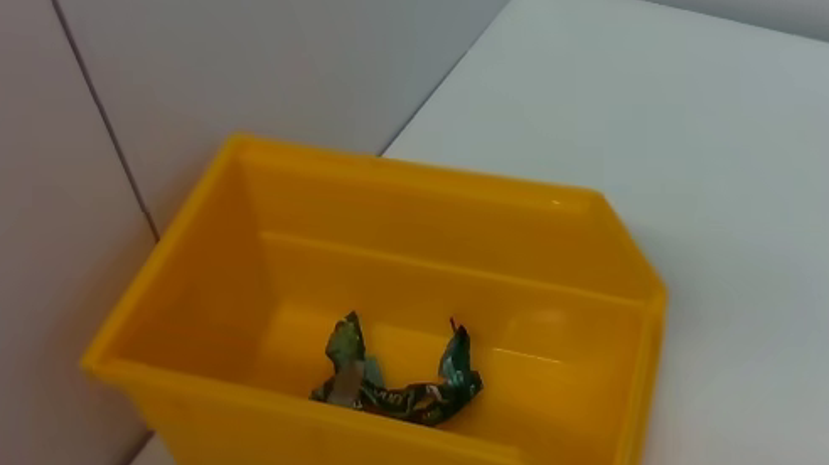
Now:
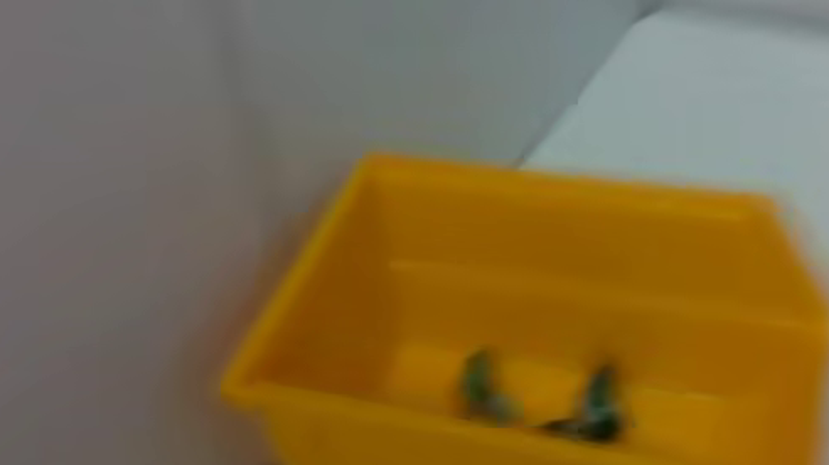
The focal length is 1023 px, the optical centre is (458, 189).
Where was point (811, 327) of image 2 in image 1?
[642, 306]
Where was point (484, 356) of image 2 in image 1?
[351, 322]
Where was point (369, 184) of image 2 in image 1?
[239, 163]
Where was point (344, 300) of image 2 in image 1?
[213, 273]
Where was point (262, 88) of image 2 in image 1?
[124, 79]
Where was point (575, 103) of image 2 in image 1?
[464, 67]
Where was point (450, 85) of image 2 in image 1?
[328, 60]
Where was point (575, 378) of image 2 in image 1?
[437, 341]
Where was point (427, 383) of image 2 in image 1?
[300, 344]
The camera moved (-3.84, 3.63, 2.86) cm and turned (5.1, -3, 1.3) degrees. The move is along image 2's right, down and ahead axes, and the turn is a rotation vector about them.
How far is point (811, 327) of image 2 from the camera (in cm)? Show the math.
Same point in image 1: (642, 306)
Lens distortion: small
Without the rotation = (642, 306) rotated by (-5.1, 3, -1.3) degrees = (705, 396)
Disparity in x = 705 - 811 = -106 px
Pixels from centre = 705 - 458 = 247 px
Depth = (focal length · move right - pixels from centre · move ahead) / disparity = (1023 · (-3.84) - 247 · 2.86) / (-106) = (-3928.32 - 706.42) / (-106) = -4634.74 / (-106) = 43.7 cm
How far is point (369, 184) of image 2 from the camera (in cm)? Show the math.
Same point in image 1: (239, 163)
Lens distortion: small
Without the rotation = (239, 163) rotated by (-5.1, 3, -1.3) degrees = (295, 258)
Disparity in x = 295 - 369 = -74 px
Pixels from centre = 295 - 458 = -163 px
Depth = (focal length · move right - pixels from centre · move ahead) / disparity = (1023 · (-3.84) - (-163) · 2.86) / (-74) = (-3928.32 - (-466.18)) / (-74) = -3462.14 / (-74) = 46.8 cm
